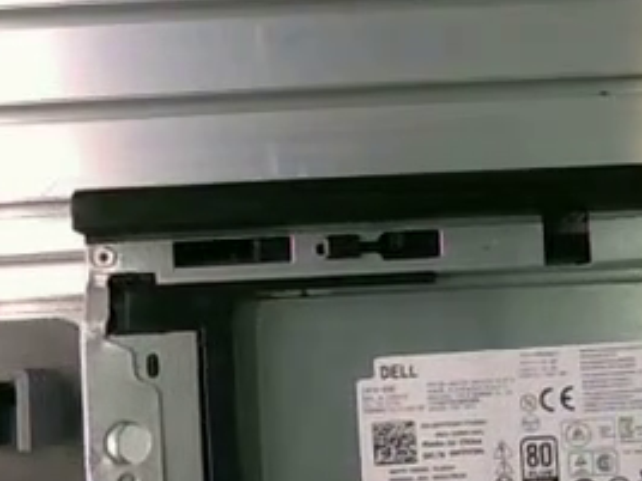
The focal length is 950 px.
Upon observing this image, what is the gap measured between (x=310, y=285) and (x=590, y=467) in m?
0.079

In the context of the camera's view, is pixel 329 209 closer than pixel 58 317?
Yes

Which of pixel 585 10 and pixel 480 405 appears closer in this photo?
pixel 480 405

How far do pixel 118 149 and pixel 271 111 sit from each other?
63 millimetres

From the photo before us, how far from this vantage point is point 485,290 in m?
0.224

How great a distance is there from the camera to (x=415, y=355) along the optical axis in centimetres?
22.2

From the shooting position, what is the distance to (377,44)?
0.394 meters

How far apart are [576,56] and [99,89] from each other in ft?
0.635

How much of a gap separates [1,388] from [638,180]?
0.787 ft

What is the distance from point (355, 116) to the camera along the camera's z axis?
39.0cm

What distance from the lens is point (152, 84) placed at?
1.280ft

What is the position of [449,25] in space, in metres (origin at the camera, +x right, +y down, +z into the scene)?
(0.052, -0.087, 0.396)

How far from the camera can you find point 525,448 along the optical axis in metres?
0.220

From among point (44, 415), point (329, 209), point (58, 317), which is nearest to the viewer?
point (329, 209)

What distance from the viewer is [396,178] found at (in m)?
0.219

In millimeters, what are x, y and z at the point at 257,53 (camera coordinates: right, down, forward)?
(-25, -74, 393)

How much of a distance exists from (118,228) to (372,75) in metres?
0.202

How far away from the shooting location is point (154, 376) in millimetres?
208

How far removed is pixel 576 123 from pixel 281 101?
0.394ft

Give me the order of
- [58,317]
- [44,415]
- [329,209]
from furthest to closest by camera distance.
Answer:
[58,317] > [44,415] > [329,209]

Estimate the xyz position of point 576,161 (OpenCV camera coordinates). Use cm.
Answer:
(10.5, -3.2, 39.7)

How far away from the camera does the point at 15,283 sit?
1.243 ft

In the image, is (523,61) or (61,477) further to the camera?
(523,61)
